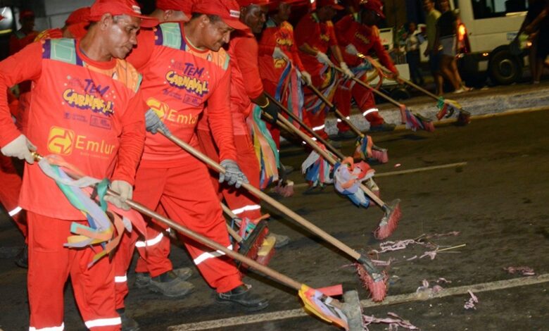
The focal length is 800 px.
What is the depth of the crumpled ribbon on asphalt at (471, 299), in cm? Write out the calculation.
Edges: (470, 290), (470, 309)
Real size ≈ 11.6 cm
Apparent size = 309 - 290 = 19 px
Depth = focal length * real size / apparent size = 800 * 11.6 / 19 = 488.4 cm
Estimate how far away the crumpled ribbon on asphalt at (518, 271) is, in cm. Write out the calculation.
Edges: (505, 270), (534, 271)
Real size ≈ 19.3 cm
Apparent size = sqrt((534 - 505)^2 + (271 - 270)^2) = 29 px
Depth = focal length * real size / apparent size = 800 * 19.3 / 29 = 532.4 cm
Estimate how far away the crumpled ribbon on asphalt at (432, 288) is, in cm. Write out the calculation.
Edges: (416, 296), (448, 280)
Real size ≈ 22.7 cm
Apparent size = sqrt((448 - 416)^2 + (296 - 280)^2) = 36 px
Depth = focal length * real size / apparent size = 800 * 22.7 / 36 = 504.4 cm
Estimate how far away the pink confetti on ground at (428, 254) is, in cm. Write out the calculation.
Edges: (419, 256), (435, 258)
Real size ≈ 11.1 cm
Apparent size = sqrt((435 - 419)^2 + (258 - 256)^2) = 16 px
Depth = focal length * real size / apparent size = 800 * 11.1 / 16 = 555.0 cm
